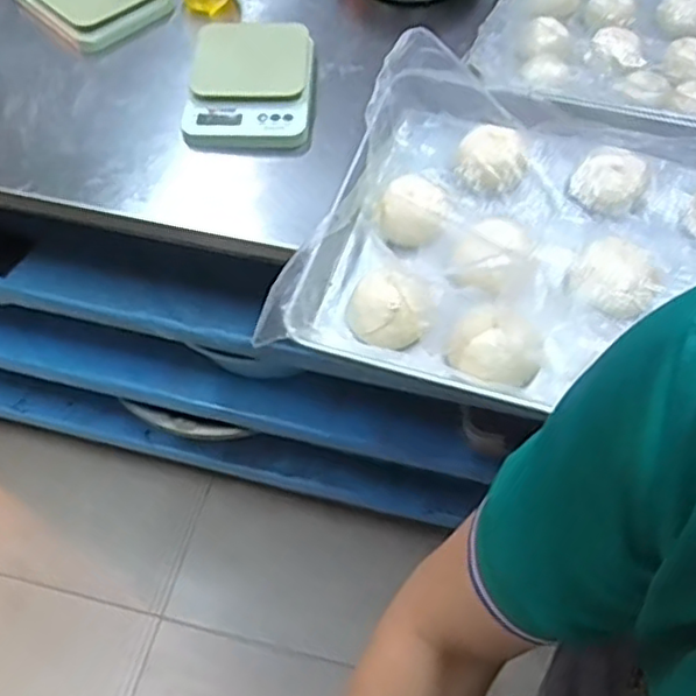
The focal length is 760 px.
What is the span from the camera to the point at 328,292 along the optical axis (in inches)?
29.82

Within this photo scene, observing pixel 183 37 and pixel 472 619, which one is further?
pixel 183 37

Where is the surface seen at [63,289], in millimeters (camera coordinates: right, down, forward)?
(-387, -80, 1039)

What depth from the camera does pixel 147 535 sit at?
1480mm

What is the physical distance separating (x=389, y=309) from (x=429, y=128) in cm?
27.9

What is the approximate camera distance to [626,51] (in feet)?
2.909

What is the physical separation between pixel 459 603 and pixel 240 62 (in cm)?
71.4

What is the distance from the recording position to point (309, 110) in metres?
0.893

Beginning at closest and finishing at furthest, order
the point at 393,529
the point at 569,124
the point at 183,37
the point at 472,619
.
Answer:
the point at 472,619 → the point at 569,124 → the point at 183,37 → the point at 393,529

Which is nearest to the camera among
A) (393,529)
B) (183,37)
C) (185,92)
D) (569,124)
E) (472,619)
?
(472,619)

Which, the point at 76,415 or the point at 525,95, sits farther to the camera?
the point at 76,415

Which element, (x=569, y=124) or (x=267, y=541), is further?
(x=267, y=541)

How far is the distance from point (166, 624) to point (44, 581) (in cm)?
28.4

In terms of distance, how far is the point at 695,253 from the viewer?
2.465 ft

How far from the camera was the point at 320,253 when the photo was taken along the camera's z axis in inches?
28.58

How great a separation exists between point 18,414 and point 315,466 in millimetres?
591

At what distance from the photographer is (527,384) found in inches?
26.86

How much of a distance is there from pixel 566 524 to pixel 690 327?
0.097m

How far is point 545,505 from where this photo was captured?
31.2 centimetres

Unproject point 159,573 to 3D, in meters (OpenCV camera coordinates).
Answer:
(-0.354, 0.420, 1.455)

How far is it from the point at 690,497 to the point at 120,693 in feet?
4.199

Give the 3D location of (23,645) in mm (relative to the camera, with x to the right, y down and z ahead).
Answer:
(-564, 516, 1357)

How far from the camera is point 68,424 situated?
145.4 centimetres
